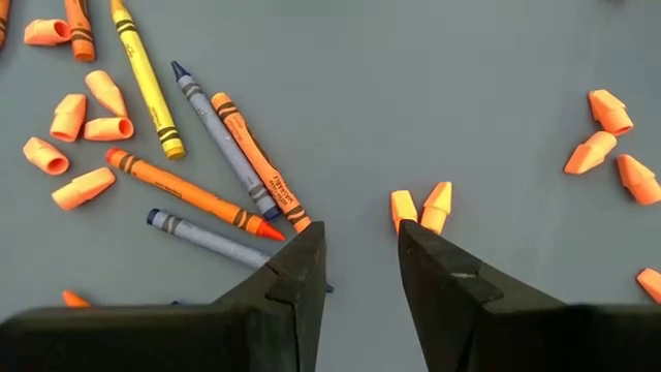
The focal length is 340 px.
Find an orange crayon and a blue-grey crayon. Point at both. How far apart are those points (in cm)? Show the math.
Orange crayon: at (120, 159), depth ≈ 15.7 cm
Blue-grey crayon: at (191, 89), depth ≈ 16.3 cm
Difference in the image plane ≈ 4.7 cm
Depth difference = 16.3 − 15.7 = 0.6 cm
Distance = √(difference in the image plane² + depth difference²) = √(4.7² + 0.6²) = 4.7 cm
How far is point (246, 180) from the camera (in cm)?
15.7
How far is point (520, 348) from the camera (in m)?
0.05
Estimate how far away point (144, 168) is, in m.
0.16
